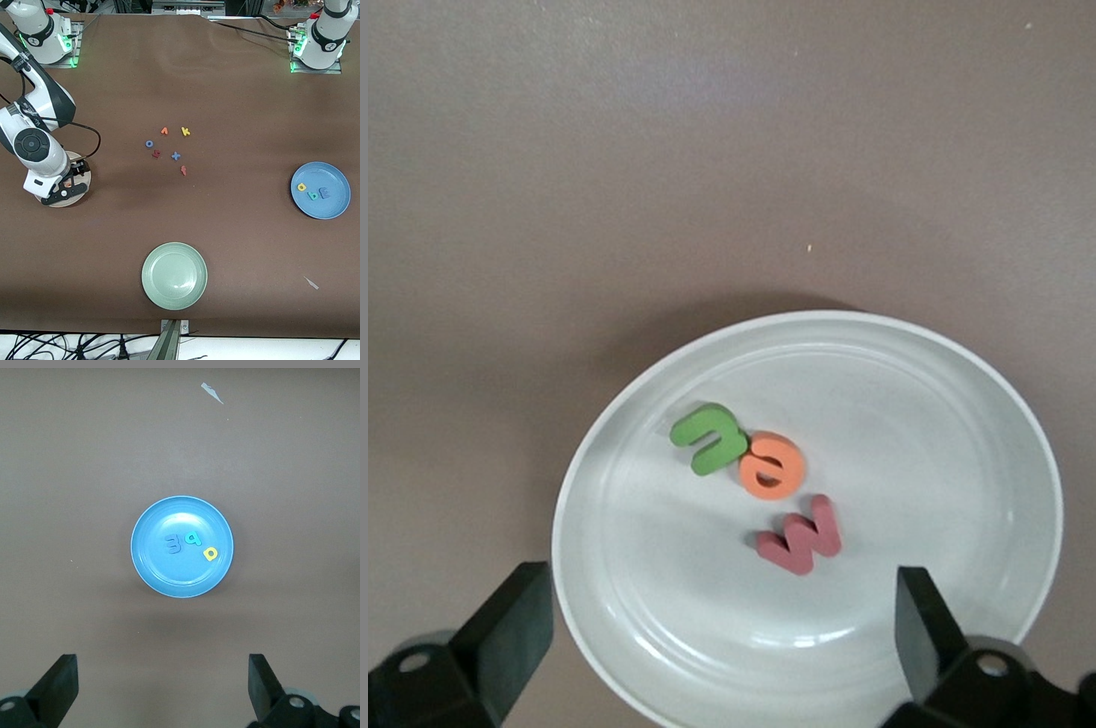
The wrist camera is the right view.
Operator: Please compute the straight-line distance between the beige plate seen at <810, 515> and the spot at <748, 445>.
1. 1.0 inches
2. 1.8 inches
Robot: 2
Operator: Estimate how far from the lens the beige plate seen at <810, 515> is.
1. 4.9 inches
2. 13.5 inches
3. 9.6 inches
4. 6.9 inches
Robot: 3
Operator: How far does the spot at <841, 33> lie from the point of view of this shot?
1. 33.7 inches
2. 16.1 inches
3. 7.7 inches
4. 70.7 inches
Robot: 3
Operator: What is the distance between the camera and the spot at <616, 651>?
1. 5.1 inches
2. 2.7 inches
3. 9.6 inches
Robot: 3
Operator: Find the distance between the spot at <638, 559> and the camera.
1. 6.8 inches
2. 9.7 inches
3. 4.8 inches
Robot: 2
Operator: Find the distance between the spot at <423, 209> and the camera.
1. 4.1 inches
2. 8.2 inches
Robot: 2
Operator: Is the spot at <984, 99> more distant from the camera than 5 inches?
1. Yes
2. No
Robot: 1
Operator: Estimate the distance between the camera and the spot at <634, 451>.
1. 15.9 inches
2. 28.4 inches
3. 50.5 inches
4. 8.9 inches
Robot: 4
